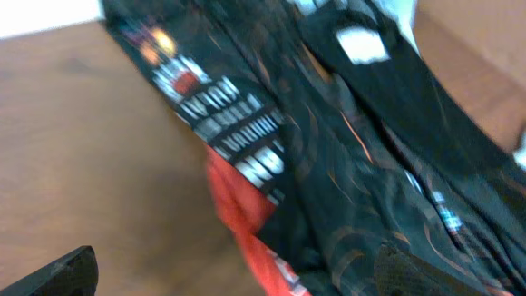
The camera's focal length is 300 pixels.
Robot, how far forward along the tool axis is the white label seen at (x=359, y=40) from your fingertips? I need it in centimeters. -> 27.4 centimeters
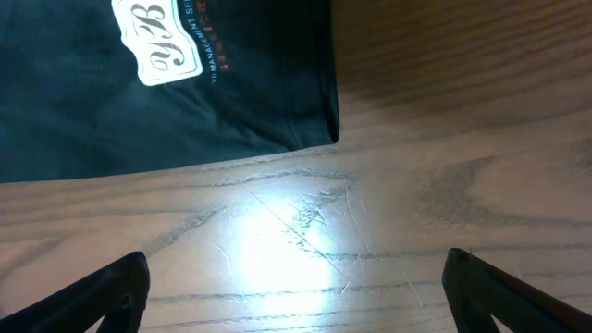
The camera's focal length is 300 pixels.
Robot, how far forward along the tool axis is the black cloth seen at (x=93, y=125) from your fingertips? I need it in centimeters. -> 10.2 centimeters
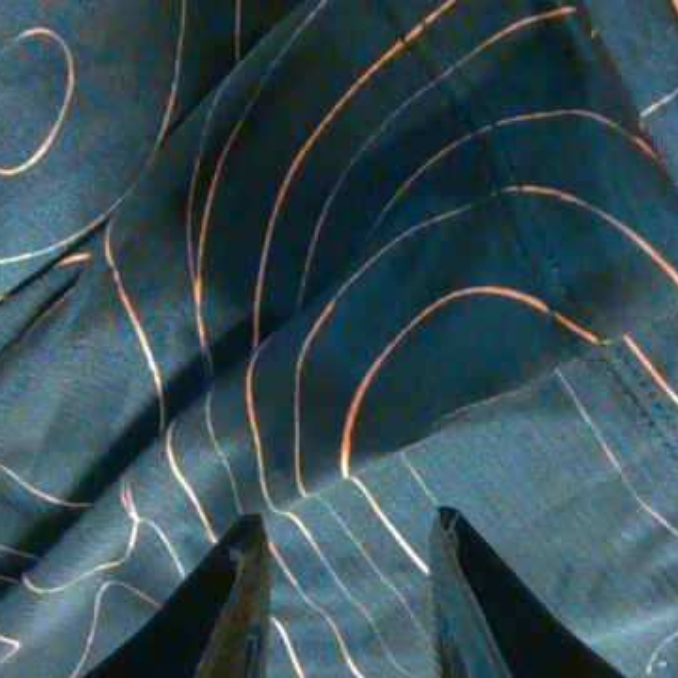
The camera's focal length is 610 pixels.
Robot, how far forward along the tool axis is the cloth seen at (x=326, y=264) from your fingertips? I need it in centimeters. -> 3.1 centimeters
